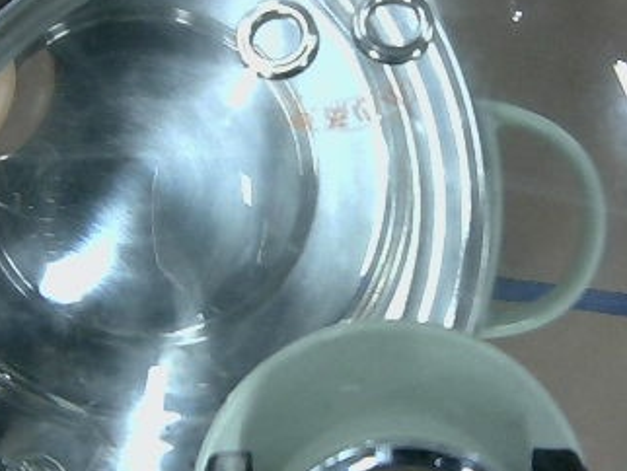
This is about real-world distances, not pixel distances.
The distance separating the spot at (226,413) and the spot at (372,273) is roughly 14.2 cm.
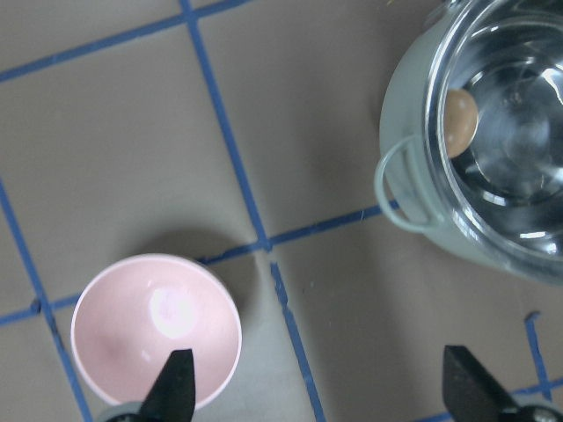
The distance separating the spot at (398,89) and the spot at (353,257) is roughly 17.8 cm.
